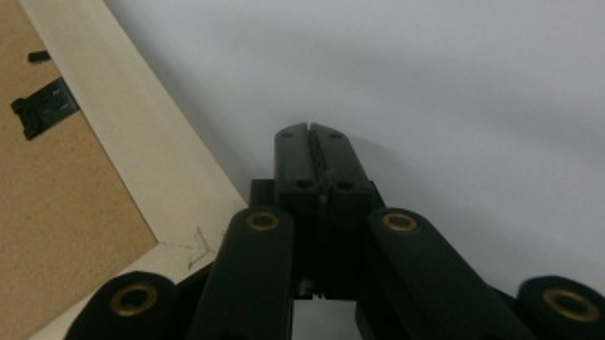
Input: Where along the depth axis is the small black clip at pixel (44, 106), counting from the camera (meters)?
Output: 0.139 m.
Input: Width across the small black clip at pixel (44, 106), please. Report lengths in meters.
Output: 0.020 m.
